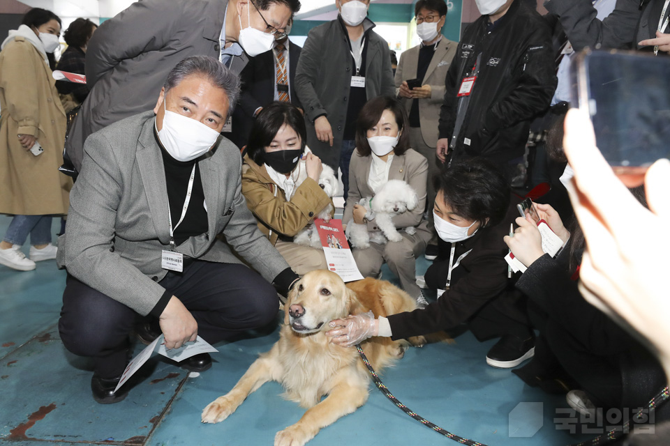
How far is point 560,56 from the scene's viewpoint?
3.58 meters

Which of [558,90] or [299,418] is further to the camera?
[558,90]

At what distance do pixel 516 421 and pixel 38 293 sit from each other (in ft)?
10.4

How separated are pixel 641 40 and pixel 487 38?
0.93 metres

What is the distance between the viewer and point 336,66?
3.76 meters

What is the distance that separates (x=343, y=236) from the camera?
301cm

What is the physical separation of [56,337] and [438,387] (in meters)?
2.15

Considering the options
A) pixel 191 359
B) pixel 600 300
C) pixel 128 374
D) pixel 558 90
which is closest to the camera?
pixel 600 300

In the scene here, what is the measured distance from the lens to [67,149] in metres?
2.18

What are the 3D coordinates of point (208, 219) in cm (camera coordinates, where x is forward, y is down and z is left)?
(213, -2, 63)

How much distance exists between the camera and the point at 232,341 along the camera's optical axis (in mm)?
2566

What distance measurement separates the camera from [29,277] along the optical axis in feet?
11.0

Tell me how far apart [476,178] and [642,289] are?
1895mm

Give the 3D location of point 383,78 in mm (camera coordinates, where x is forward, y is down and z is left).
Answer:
(3934, -1339, -448)

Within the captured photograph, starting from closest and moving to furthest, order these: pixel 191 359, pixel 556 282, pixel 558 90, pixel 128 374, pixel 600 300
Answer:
pixel 600 300, pixel 556 282, pixel 128 374, pixel 191 359, pixel 558 90

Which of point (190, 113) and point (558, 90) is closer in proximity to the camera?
point (190, 113)

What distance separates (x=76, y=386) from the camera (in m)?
2.01

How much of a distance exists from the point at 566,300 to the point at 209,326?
173 centimetres

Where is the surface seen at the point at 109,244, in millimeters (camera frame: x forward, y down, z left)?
(1816, 94, 961)

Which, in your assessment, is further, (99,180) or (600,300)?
(99,180)

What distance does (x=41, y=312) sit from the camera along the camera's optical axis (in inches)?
109

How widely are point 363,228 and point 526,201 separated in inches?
51.7

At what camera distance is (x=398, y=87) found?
4480 mm
